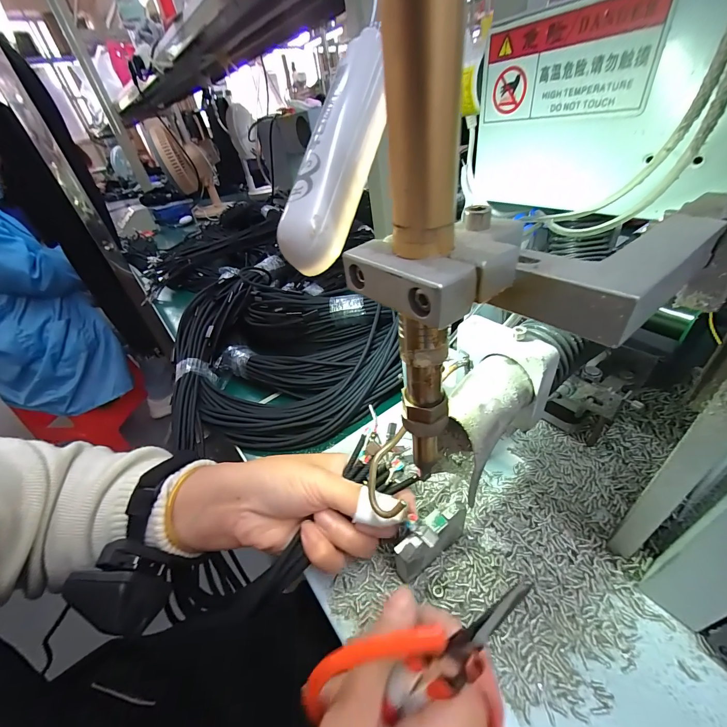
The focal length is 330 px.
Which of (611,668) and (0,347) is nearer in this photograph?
(611,668)

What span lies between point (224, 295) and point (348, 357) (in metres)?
0.218

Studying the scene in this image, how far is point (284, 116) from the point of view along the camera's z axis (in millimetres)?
1117

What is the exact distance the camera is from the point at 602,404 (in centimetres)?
23.1

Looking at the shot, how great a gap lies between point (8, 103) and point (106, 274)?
0.397m

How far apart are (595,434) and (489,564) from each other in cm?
13.8

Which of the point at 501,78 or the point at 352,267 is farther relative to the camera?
the point at 501,78

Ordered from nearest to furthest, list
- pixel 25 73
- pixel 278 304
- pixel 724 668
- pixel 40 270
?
pixel 724 668
pixel 278 304
pixel 25 73
pixel 40 270

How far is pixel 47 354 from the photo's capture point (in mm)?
1174

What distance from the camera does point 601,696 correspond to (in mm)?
157

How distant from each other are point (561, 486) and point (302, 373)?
257 millimetres

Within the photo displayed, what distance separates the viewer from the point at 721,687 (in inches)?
6.12

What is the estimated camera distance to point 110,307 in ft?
3.391

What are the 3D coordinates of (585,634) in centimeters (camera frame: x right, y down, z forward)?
(11.9, 14.5, 17.5)

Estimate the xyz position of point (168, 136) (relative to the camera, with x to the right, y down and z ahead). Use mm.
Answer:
(-822, -955, 1374)

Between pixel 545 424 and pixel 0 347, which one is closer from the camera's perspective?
pixel 545 424

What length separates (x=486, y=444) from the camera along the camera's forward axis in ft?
0.496

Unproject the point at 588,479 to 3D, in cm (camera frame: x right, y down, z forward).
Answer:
(16.6, 8.6, 24.1)

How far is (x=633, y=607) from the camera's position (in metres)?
0.182

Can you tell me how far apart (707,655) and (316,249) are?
269 millimetres

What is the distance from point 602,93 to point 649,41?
24 mm

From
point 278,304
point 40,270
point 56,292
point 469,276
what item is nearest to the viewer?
point 469,276

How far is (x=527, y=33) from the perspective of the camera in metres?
0.184
